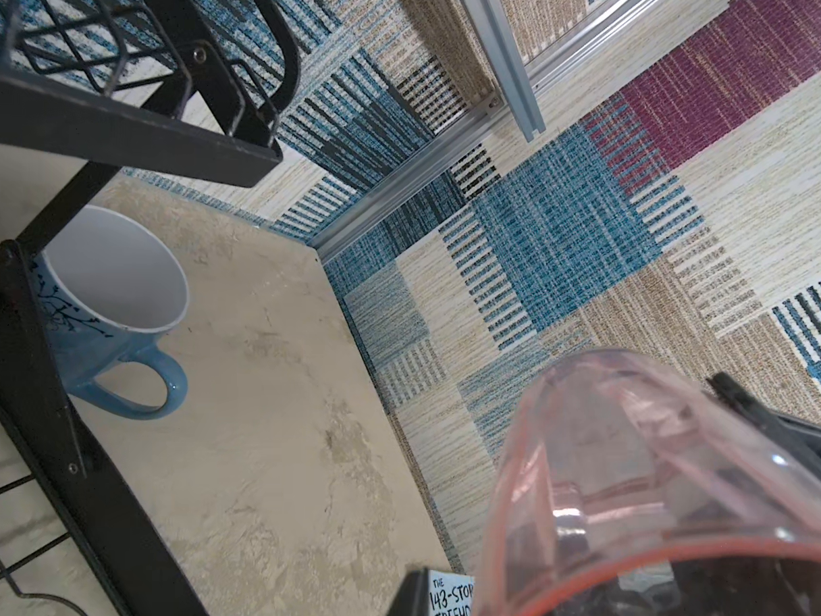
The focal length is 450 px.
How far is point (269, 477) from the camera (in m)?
0.425
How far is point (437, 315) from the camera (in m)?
0.703
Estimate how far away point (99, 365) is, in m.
0.266
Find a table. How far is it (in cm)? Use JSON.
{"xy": [269, 434], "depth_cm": 45.1}
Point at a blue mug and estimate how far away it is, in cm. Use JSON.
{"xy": [107, 323], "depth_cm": 24.1}
